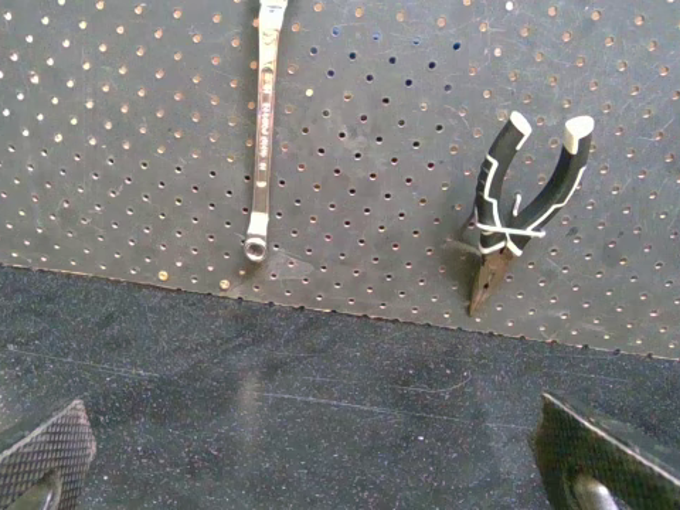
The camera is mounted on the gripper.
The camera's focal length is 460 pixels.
**Question:** Tell me the distance between the camera and the wrench seen at [264, 128]. Round it. Tell me briefly.
**Answer:** Looks like 12 inches.

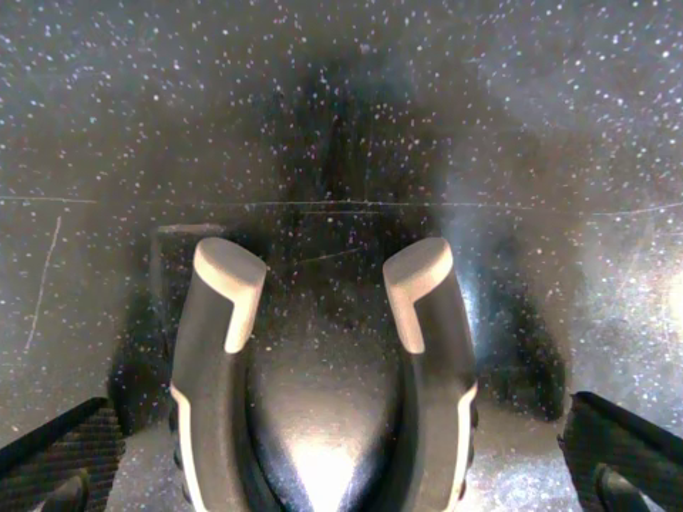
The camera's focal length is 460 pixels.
**Question:** Tell me the distance between the camera and the point at [123, 444]. Round it. Tell me briefly.
**Answer:** Looks like 4 inches.

